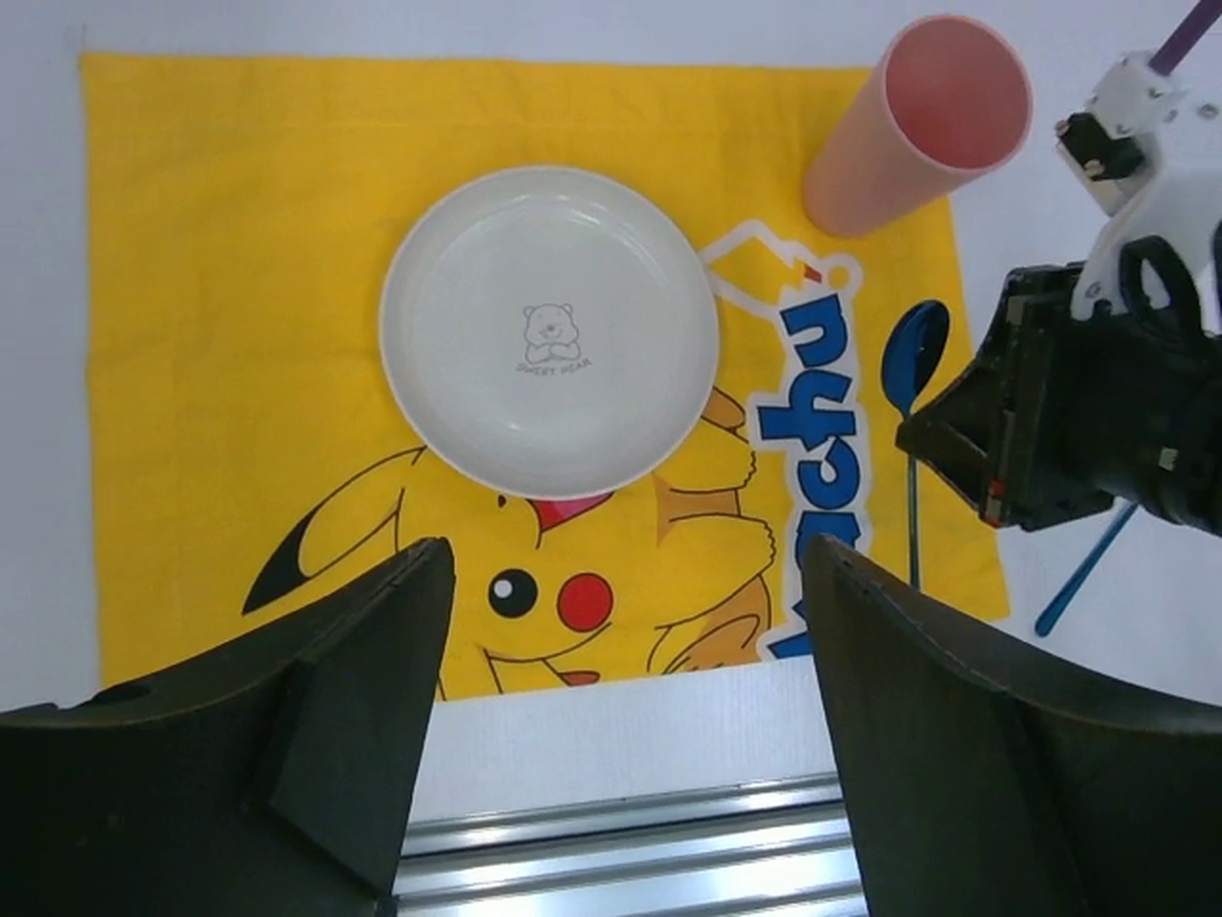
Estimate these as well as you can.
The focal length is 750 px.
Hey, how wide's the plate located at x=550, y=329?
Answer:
7.8 inches
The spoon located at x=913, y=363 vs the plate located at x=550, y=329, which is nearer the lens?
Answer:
The spoon
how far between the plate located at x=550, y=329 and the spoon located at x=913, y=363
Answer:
8.3 inches
